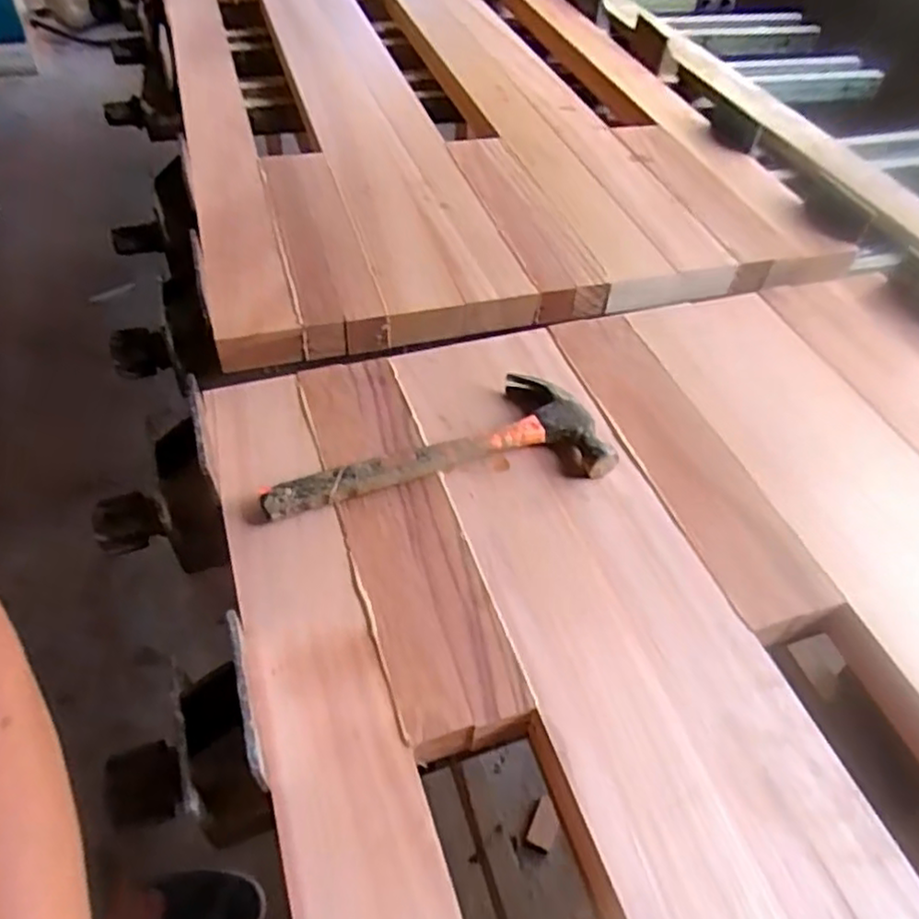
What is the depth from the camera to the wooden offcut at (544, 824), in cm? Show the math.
Edge pixels: (549, 796), (529, 846)
Actual size parallel to the image plane ≈ 9.1 cm
Size in pixels = √((549 − 529)² + (846 − 796)²) = 54 px
Focal length ≈ 700 px
Depth = focal length × actual size / size in pixels = 700 × 9.1 / 54 = 118.0 cm
